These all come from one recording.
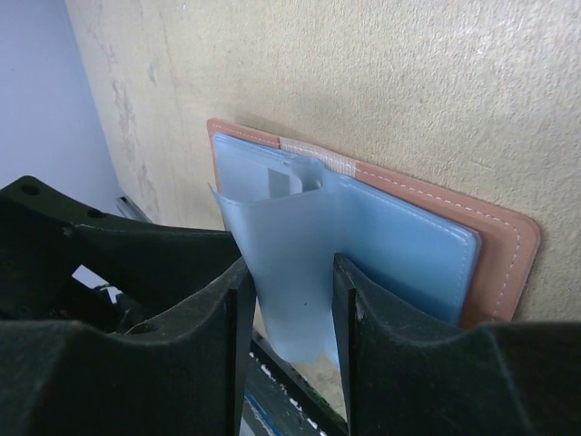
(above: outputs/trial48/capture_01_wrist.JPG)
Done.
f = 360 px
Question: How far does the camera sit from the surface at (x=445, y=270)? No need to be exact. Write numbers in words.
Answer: ten centimetres

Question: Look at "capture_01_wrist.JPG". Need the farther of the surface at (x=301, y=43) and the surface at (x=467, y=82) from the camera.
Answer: the surface at (x=301, y=43)

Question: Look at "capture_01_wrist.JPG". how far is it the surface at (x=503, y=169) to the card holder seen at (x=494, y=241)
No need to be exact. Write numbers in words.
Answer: two centimetres

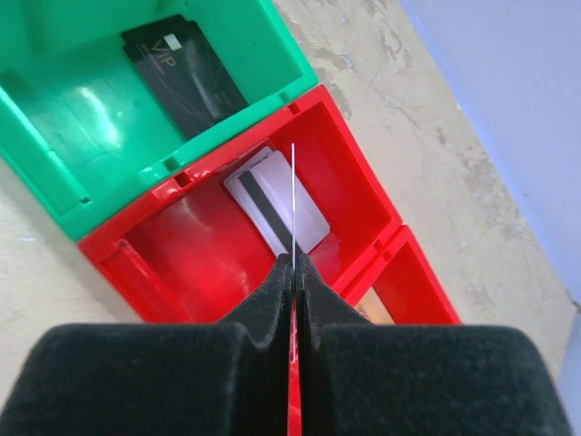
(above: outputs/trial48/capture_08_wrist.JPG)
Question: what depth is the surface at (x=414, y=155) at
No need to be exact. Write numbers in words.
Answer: forty-one centimetres

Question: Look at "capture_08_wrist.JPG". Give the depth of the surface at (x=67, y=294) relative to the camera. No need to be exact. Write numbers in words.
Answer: twenty-two centimetres

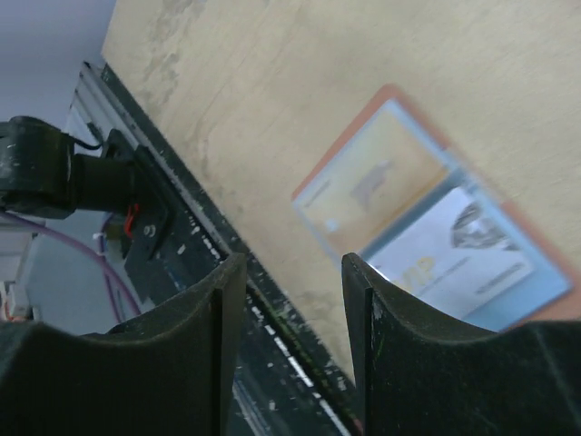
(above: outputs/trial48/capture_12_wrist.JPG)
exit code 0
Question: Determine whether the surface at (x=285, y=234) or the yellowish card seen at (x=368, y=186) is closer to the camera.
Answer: the yellowish card seen at (x=368, y=186)

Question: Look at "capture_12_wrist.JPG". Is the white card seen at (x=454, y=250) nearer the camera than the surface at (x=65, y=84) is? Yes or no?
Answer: yes

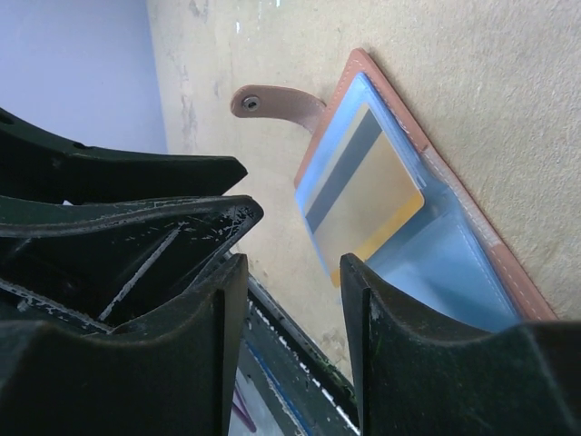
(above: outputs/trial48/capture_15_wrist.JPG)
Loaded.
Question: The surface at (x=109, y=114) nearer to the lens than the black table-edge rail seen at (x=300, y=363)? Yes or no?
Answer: no

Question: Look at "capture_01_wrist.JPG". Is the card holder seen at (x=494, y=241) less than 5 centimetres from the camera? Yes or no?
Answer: no

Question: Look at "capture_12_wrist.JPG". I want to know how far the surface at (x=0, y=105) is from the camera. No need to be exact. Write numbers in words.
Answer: fifty-four centimetres

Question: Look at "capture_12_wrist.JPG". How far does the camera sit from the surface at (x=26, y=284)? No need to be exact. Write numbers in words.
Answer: seventy-four centimetres

